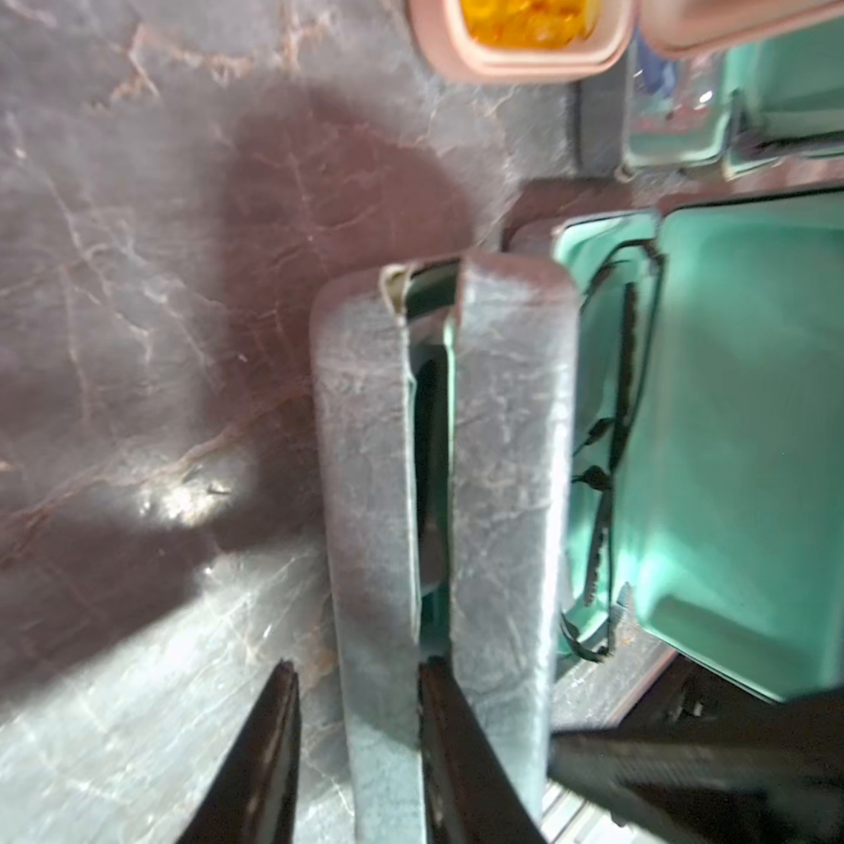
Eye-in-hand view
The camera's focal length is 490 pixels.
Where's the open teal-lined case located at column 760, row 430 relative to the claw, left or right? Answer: Should be right.
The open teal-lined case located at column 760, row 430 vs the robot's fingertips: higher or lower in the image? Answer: In the image, the open teal-lined case located at column 760, row 430 appears higher than the robot's fingertips.
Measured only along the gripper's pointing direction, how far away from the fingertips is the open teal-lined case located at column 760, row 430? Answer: Approximately 8.0 cm.
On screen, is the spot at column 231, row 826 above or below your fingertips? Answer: The spot at column 231, row 826 appears below the fingertips in the frame.
